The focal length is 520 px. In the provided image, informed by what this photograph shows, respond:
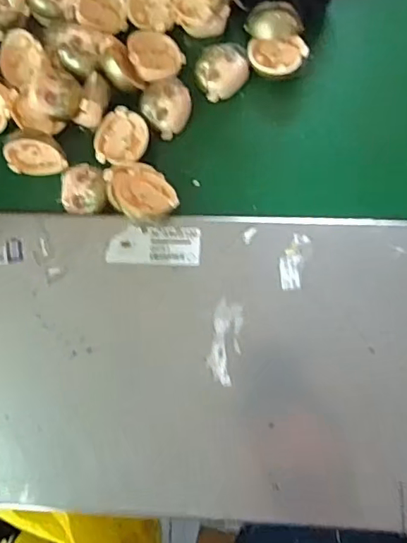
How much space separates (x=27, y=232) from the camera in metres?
0.449

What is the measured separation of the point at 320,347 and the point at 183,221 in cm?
15.4

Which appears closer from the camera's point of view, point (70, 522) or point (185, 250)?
point (185, 250)

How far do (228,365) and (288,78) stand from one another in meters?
0.261

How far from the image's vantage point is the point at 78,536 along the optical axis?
489 mm

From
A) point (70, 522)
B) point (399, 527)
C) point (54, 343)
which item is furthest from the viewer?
point (70, 522)

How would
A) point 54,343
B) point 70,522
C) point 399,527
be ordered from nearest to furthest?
point 399,527
point 54,343
point 70,522

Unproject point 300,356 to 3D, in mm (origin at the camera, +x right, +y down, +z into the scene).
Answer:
(78, 68, 415)

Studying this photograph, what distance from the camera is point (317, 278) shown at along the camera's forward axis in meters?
0.421

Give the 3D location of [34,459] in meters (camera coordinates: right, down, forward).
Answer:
(-0.135, 0.150, 0.417)

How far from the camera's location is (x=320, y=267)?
422mm

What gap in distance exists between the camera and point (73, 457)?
41.4 centimetres

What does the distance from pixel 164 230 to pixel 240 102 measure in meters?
0.146

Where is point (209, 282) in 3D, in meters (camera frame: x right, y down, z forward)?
(0.005, 0.009, 0.429)

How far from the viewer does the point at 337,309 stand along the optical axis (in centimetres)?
41.7

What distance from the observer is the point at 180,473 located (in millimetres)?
402

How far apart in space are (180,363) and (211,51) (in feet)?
0.921

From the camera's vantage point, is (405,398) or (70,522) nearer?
(405,398)

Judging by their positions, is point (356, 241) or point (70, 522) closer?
point (356, 241)

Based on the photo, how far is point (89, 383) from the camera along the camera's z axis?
1.388 feet

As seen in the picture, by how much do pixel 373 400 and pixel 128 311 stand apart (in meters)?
0.208

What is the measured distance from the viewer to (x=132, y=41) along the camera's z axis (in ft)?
1.558

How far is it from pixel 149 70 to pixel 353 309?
27.6 centimetres
